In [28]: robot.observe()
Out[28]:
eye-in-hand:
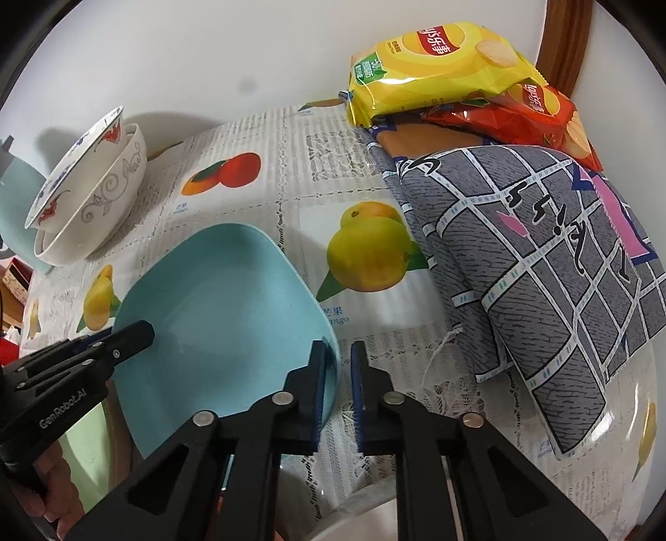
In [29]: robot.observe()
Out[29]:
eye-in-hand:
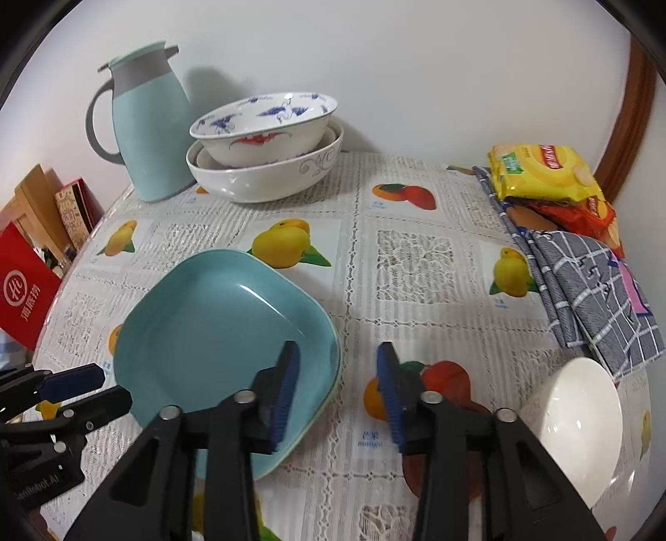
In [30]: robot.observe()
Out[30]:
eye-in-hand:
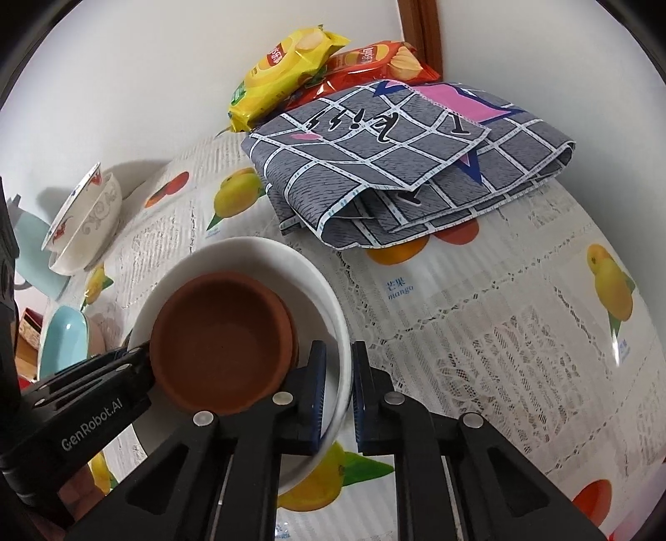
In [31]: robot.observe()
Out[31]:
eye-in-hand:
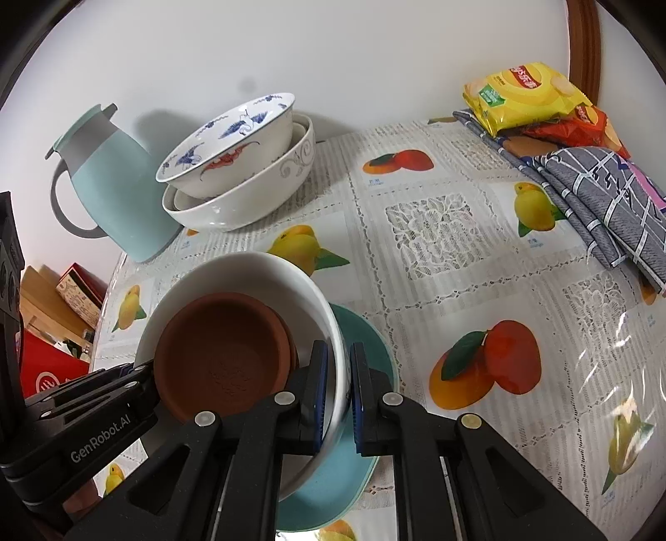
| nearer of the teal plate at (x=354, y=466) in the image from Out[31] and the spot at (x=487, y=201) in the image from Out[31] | the teal plate at (x=354, y=466) in the image from Out[31] |
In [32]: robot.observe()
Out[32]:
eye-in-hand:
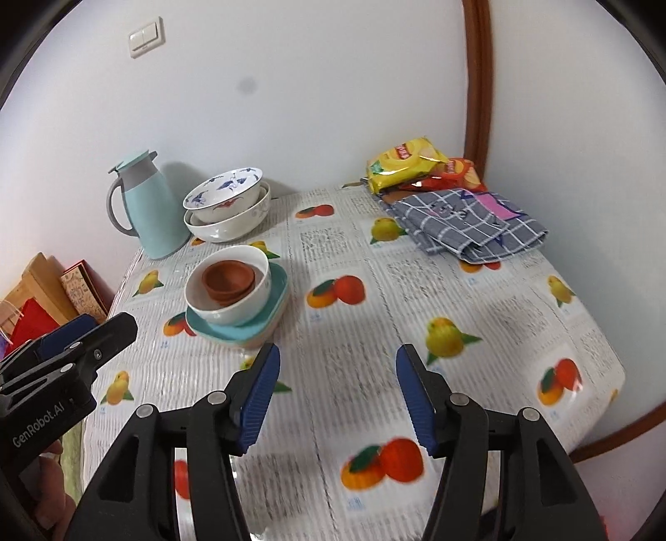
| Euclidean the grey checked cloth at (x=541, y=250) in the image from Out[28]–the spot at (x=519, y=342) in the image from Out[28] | 69 millimetres |
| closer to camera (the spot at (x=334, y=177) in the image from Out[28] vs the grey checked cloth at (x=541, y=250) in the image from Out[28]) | the grey checked cloth at (x=541, y=250) in the image from Out[28] |
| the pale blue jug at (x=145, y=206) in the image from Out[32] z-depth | 400 millimetres |
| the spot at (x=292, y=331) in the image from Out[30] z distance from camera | 112 millimetres |
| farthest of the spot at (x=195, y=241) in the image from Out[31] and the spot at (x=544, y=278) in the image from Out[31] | the spot at (x=195, y=241) in the image from Out[31] |
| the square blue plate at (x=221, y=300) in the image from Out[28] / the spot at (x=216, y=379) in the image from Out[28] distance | 50 millimetres |
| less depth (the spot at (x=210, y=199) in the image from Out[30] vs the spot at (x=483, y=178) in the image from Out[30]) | the spot at (x=483, y=178) in the image from Out[30] |
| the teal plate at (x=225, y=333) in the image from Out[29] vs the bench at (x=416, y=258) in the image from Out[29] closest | the teal plate |
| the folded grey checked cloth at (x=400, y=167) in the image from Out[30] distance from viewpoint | 156 millimetres |
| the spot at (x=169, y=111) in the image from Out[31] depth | 257 millimetres |
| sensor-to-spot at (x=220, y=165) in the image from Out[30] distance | 280 millimetres |
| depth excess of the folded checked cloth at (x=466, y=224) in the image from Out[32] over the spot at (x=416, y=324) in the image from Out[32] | 91 millimetres |
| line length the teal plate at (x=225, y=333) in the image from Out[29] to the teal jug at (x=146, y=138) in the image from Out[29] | 289 millimetres |
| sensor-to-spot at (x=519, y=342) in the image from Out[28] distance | 87 millimetres |
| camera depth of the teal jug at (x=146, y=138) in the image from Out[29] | 224 millimetres |
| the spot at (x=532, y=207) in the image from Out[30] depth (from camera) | 154 millimetres |
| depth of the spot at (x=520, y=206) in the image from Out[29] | 297 millimetres |
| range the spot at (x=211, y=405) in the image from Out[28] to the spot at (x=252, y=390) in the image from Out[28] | 31 millimetres |
